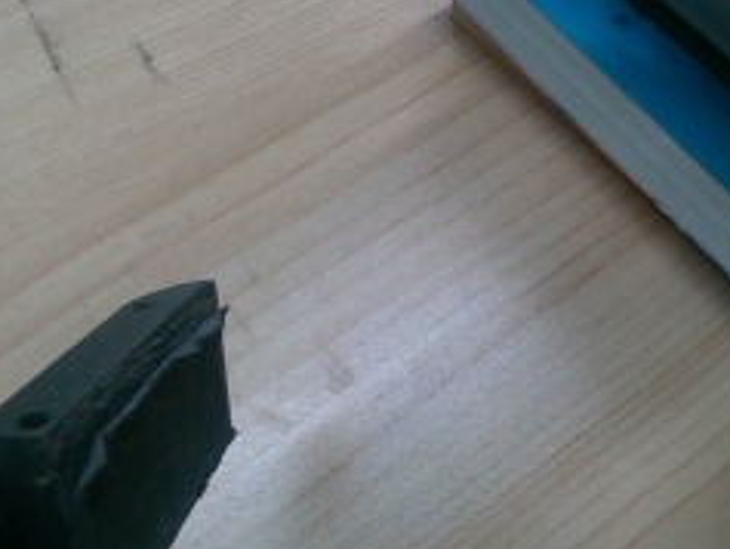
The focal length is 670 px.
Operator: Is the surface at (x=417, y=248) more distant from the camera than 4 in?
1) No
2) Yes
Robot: 2) Yes
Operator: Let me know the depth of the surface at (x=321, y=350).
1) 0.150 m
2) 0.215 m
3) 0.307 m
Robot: 1) 0.150 m
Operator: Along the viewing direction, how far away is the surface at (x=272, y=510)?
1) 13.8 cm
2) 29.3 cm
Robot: 1) 13.8 cm
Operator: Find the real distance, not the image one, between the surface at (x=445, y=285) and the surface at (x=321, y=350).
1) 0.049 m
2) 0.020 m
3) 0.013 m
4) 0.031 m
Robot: 4) 0.031 m
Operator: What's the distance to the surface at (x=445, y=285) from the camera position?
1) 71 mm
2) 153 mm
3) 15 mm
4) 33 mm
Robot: 2) 153 mm
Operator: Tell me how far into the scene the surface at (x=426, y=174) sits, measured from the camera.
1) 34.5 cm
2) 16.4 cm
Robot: 2) 16.4 cm
